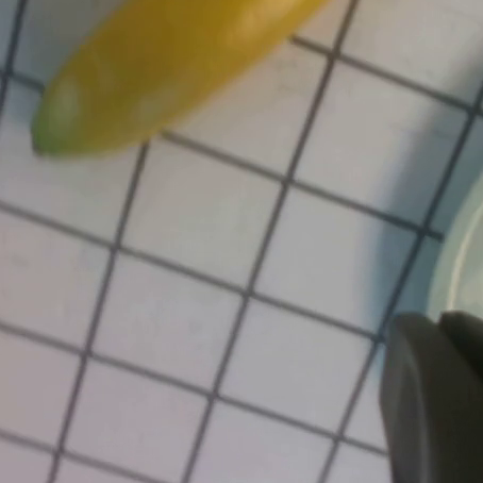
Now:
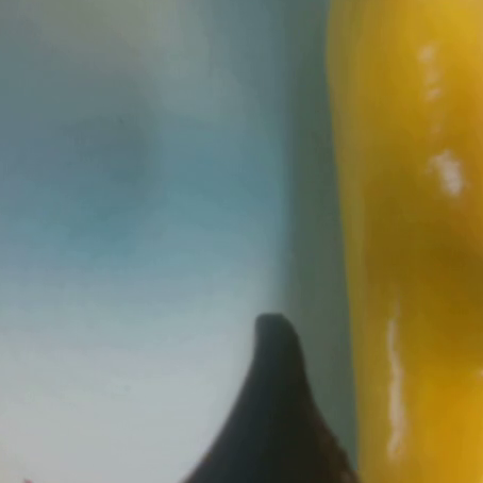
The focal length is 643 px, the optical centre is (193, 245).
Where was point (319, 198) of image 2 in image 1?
out of view
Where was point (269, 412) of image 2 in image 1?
on the gripper
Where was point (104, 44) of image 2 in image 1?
out of view
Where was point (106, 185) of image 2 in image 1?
out of view
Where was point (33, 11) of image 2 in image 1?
out of view
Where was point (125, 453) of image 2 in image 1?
out of view
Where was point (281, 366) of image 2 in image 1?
on the gripper
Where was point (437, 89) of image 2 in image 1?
out of view
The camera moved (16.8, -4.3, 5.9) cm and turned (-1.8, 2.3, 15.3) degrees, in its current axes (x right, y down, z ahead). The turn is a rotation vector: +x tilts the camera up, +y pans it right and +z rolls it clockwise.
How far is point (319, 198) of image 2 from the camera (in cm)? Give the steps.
Match in image 1: out of view, so can't triangulate
Depth by eye ≈ 16.2 cm
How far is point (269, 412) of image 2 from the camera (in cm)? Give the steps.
Match in image 1: it moves with the camera, so can't triangulate
Depth by eye ≈ 8.1 cm
